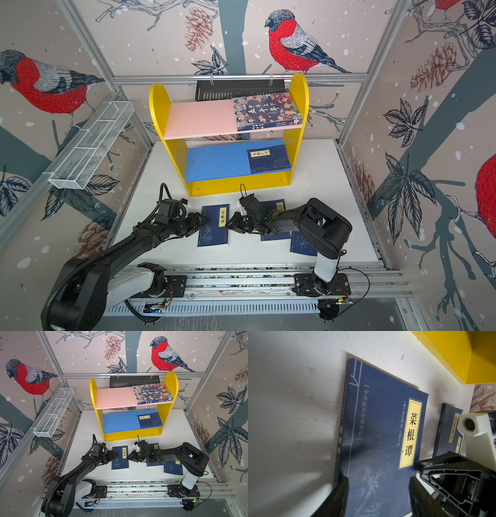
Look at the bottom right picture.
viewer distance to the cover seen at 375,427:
11.2 centimetres
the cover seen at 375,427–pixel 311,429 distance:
5.8 centimetres
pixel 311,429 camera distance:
8.3 centimetres
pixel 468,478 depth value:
14.4 centimetres
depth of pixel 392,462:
13.7 centimetres
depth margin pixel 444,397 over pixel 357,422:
16.2 centimetres
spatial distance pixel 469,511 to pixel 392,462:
12.5 centimetres
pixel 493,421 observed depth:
14.0 centimetres
